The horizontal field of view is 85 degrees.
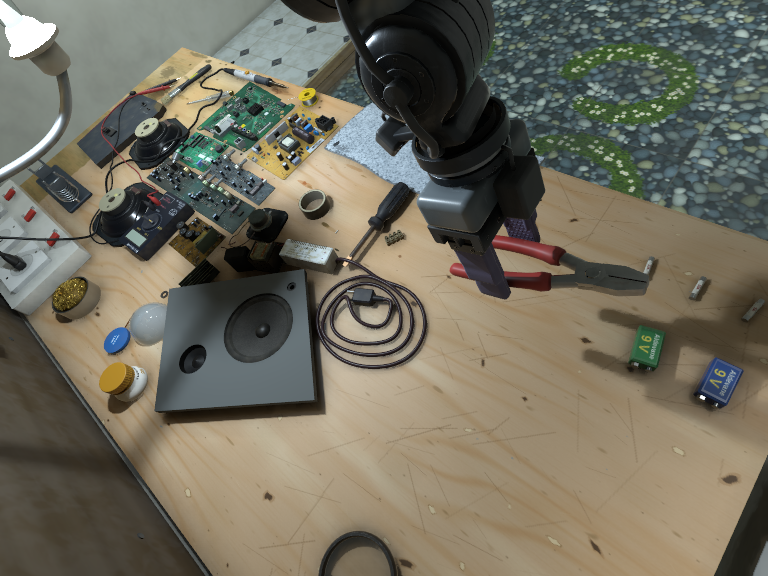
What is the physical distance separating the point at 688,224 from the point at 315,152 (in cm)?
59.8

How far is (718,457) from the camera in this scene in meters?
0.413

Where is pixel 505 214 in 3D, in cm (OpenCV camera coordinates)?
(9.3, -5.6, 32.1)

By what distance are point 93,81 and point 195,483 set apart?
2.452 meters

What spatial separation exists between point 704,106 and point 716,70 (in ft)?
0.636

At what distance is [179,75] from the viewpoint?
1.062 meters

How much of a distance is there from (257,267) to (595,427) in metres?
0.515

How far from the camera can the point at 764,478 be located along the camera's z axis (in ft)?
1.506

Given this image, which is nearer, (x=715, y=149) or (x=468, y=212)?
(x=468, y=212)

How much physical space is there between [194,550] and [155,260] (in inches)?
18.75

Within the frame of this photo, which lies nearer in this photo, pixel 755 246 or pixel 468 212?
pixel 468 212

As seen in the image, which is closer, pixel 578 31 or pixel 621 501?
pixel 621 501

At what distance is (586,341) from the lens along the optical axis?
49.8 cm

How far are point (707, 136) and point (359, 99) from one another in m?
1.394

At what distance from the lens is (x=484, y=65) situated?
6.195 feet

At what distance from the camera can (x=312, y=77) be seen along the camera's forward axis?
218.3cm

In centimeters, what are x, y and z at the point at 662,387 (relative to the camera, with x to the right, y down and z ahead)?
(30.1, 10.7, 45.5)

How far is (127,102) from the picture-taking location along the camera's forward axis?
103.4cm

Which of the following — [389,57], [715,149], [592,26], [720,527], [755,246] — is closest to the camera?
[389,57]

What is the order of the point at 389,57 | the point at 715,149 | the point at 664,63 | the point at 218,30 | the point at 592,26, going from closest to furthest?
the point at 389,57 < the point at 715,149 < the point at 664,63 < the point at 592,26 < the point at 218,30

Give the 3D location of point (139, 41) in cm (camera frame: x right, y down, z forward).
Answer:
(-130.7, -131.7, 225.0)

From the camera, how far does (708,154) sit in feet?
4.555

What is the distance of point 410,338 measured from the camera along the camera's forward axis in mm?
557
